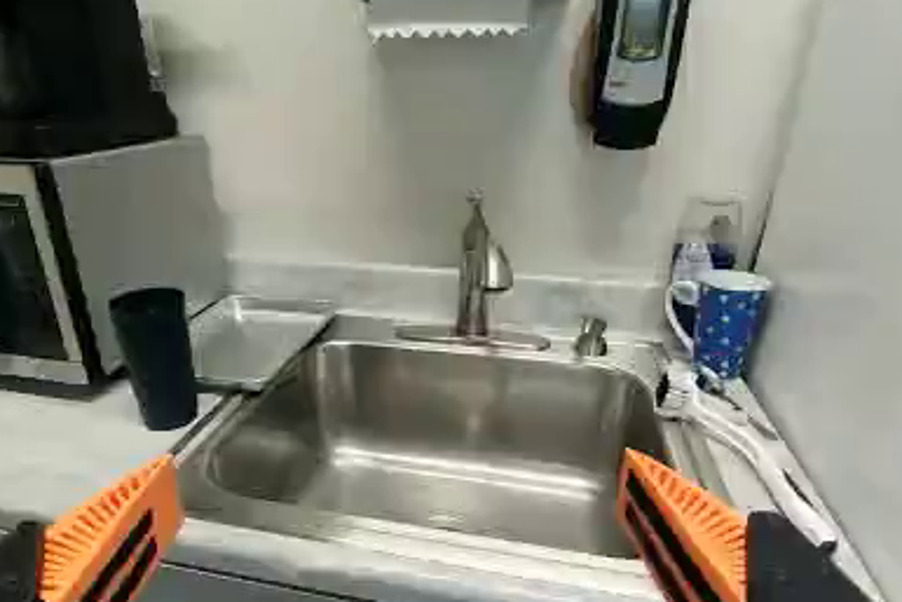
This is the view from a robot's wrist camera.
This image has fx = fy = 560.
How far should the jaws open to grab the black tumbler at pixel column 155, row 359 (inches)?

2.8 in.

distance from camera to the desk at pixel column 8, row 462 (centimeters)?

66.1 cm.

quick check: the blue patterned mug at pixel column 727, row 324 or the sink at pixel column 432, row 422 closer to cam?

The blue patterned mug.

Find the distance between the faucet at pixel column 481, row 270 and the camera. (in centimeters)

88.2 cm.

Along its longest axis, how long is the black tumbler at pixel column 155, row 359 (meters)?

0.183 m.

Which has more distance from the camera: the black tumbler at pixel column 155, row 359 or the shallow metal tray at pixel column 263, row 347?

The shallow metal tray.

